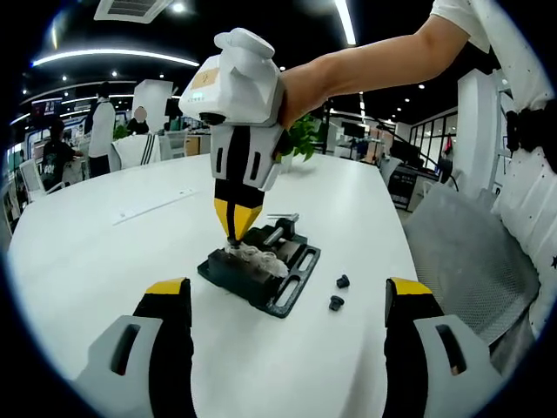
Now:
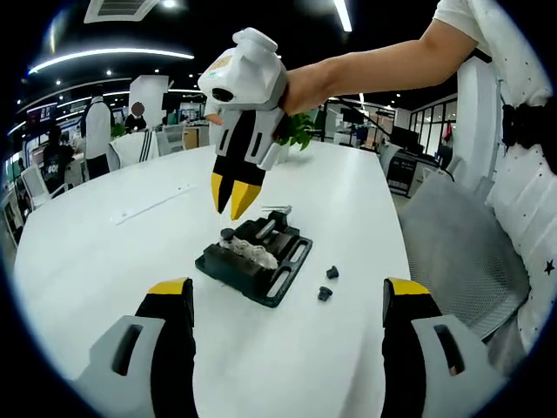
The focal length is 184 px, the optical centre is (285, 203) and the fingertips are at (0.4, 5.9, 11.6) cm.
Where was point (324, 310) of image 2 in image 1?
[335, 320]
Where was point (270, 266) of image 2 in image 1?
[279, 274]
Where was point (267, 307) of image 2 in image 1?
[276, 317]
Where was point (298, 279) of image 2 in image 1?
[306, 288]
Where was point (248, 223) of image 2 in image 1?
[254, 230]
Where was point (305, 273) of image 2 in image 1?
[314, 281]
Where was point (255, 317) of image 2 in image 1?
[262, 326]
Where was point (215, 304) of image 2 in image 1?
[220, 311]
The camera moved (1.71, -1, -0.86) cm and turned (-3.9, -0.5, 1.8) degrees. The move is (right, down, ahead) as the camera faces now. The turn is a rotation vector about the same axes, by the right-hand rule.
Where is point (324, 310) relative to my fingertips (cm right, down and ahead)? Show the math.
Match in image 1: (335, 320)
Lens distortion: too large to triangulate
Estimated depth ~ 20.5 cm
Right of the camera ~ 5.0 cm
Down from the camera ~ 13.9 cm
From the fingertips = (right, down, depth) - fingertips = (5.0, 13.9, 20.5) - (0.4, 5.9, 11.6) = (4.6, 8.0, 8.9) cm
Is that point where the fingertips would close? no
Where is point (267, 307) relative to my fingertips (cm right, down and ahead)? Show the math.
Match in image 1: (276, 317)
Lens distortion: too large to triangulate
Estimated depth ~ 20.5 cm
Right of the camera ~ -2.3 cm
Down from the camera ~ 13.2 cm
From the fingertips = (right, down, depth) - fingertips = (-2.3, 13.2, 20.5) - (0.4, 5.9, 11.6) = (-2.7, 7.3, 8.9) cm
Is that point where the fingertips would close? no
